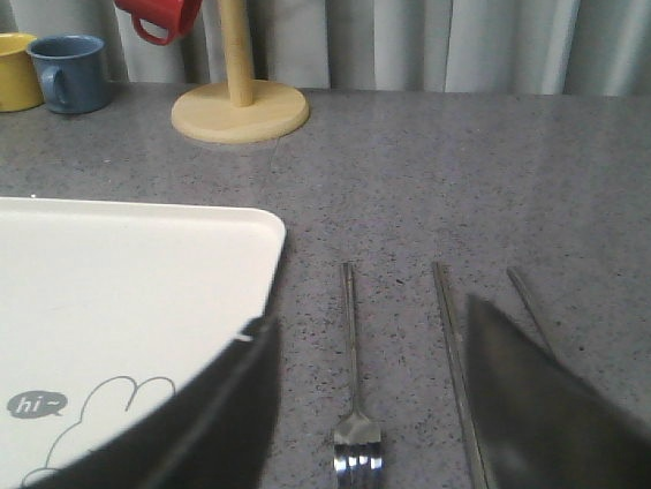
**How far must I translate sideways so my jaws align with the slim shiny metal utensil at pixel (477,471)? Give it in inches.**
2.1 inches right

**How far is the fork at pixel (357,434) from the fingertips, broken down into sideways, up-down and forward-back? Give it in inches.**
0.3 inches left, 5.9 inches down, 5.5 inches forward

**The gripper tips — how far from the tray at pixel (123,295)? Give it in inches.**
About 12.5 inches

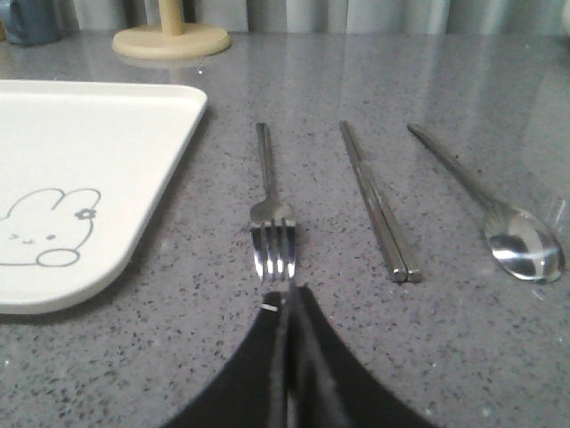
**How far must I translate sideways so my jaws align with the metal fork at pixel (272,226)? Give it in inches.**
0.4 inches left

**The gripper tips — how far from the tray at pixel (92,152)? Give it in inches.**
About 9.9 inches

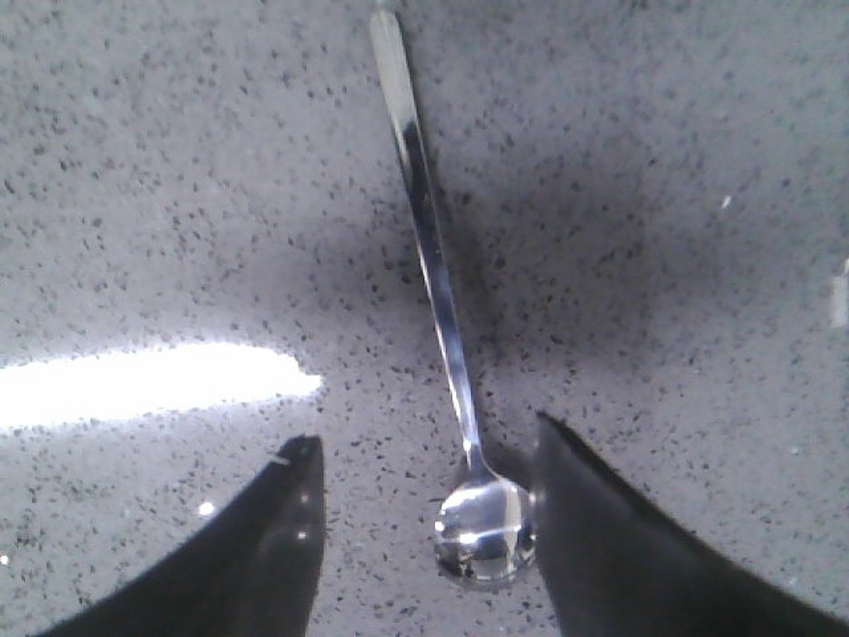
**How far must I translate sideways so my jaws align with the spoon at pixel (484,527)? Give it in inches.**
0.7 inches right

